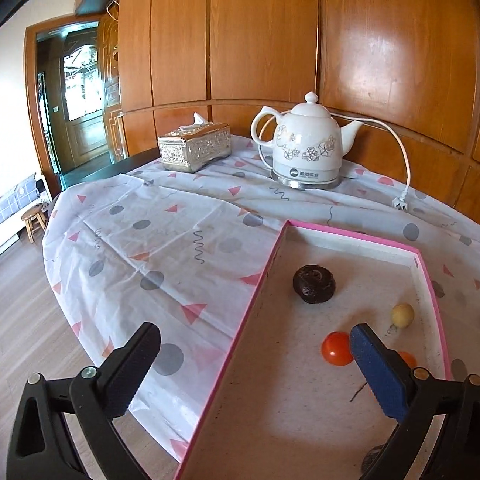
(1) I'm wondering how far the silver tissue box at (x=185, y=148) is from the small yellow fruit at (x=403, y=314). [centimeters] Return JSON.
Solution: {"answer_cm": 50.1}
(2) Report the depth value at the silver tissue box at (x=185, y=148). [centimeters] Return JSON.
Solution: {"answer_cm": 45.2}
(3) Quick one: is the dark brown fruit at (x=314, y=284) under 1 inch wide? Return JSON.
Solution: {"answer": false}
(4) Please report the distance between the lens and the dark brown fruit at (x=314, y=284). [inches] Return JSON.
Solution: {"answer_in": 8.0}
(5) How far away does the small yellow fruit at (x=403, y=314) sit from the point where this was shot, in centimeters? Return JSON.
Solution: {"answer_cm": 17.8}
